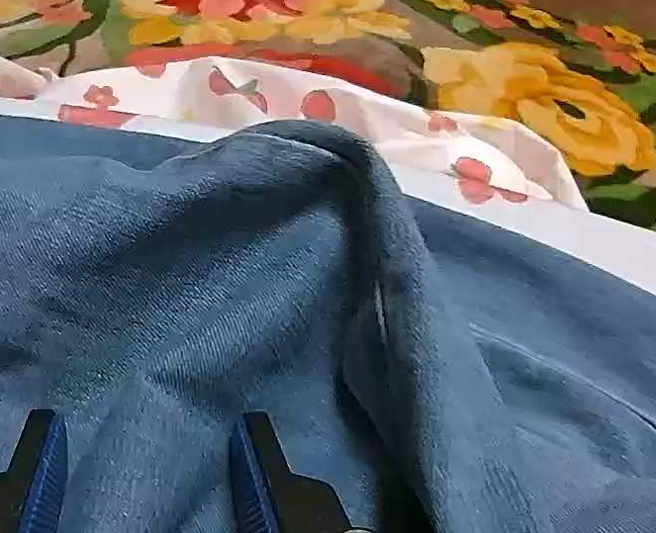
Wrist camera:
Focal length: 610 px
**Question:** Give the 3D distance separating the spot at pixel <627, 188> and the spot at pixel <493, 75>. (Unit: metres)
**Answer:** roughly 0.22 metres

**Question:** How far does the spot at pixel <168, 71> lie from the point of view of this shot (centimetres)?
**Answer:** roughly 57 centimetres

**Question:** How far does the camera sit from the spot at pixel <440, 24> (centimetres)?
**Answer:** roughly 82 centimetres

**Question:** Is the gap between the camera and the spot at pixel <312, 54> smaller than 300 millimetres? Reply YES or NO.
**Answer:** NO

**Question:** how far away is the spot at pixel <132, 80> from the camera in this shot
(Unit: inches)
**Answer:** roughly 22 inches

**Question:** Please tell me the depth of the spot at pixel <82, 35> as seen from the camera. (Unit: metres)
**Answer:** roughly 0.73 metres

